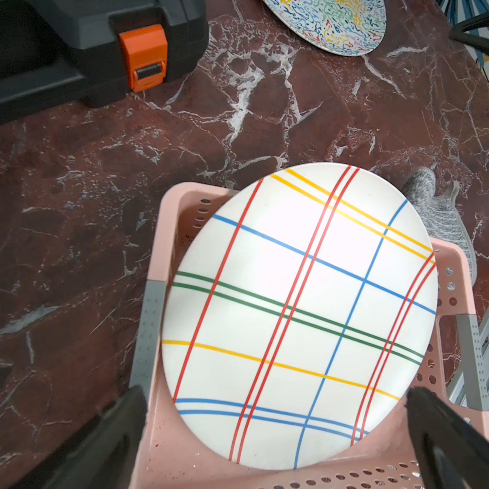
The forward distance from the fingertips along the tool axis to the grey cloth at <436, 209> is 28.0 centimeters.
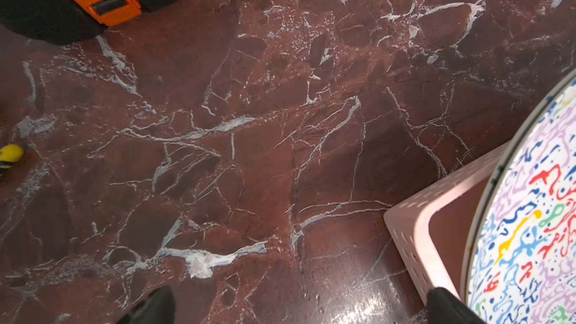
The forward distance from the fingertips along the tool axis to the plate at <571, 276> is 7.0 centimeters.
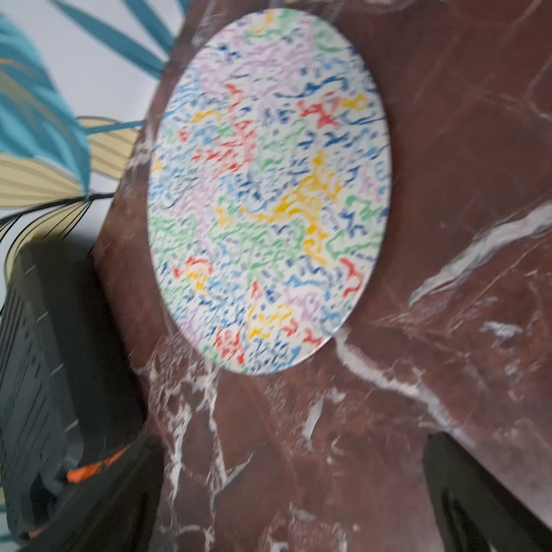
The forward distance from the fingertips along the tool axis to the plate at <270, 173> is 17.7 centimeters.
